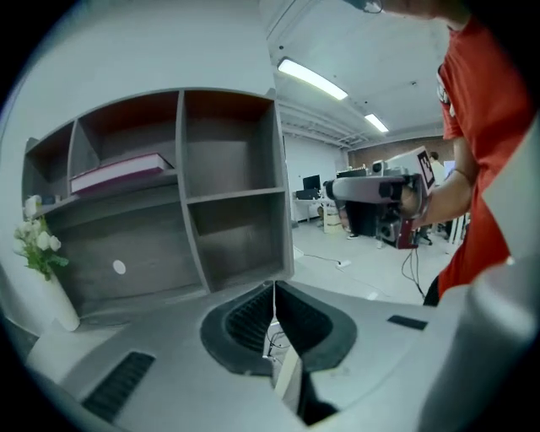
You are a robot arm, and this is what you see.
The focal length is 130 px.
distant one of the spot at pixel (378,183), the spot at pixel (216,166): the spot at pixel (216,166)
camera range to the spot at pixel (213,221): 382 millimetres
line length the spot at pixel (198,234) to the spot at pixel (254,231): 186 millimetres
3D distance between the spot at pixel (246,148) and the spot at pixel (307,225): 3009 millimetres
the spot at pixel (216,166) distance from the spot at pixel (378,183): 410 millimetres
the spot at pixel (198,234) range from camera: 357 millimetres
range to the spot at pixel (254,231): 448 millimetres
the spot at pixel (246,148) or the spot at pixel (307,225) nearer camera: the spot at pixel (246,148)
